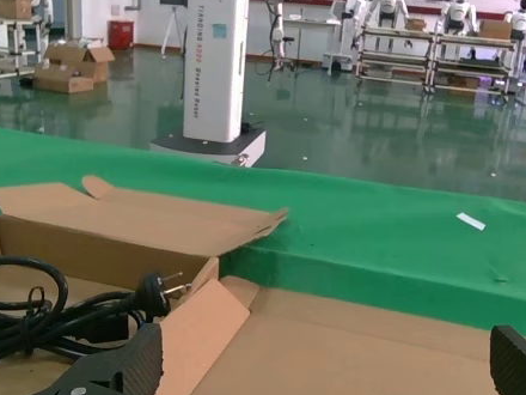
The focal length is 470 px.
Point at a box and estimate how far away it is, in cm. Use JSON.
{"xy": [494, 30], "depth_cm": 563.1}
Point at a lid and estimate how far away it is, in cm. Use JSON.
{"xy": [181, 225], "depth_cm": 56.0}
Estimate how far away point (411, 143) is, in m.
3.85
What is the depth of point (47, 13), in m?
5.00
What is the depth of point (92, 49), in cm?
482.3
